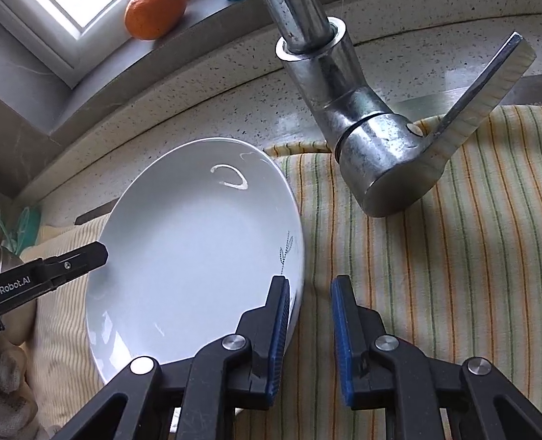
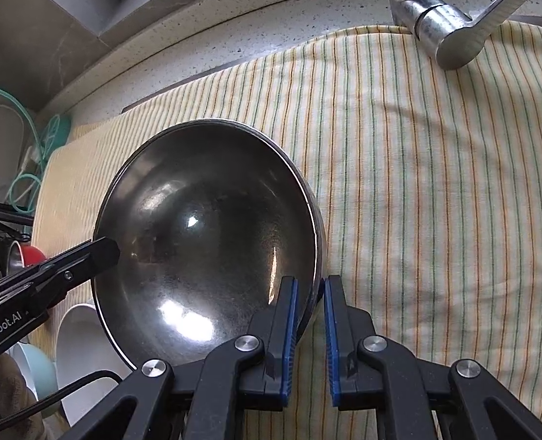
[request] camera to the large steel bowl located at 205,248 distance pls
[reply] 17.8 cm
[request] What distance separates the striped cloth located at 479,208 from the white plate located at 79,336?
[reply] 33.2 cm
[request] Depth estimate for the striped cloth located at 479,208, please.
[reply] 14.8 cm
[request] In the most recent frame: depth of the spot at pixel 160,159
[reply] 17.4 cm
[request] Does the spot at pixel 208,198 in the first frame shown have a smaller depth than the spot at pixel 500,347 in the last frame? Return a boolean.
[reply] false
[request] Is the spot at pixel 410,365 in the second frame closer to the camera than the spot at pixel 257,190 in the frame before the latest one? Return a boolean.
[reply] true
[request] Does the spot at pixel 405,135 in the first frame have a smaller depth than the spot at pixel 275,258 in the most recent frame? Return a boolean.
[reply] true
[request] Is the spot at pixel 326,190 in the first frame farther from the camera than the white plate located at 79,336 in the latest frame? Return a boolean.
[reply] false
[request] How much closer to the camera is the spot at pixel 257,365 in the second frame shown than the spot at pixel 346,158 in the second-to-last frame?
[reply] 5.4 cm
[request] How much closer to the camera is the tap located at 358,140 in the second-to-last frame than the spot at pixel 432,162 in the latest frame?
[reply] 4.3 cm
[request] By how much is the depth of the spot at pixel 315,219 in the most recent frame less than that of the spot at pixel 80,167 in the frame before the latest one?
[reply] 31.0 cm
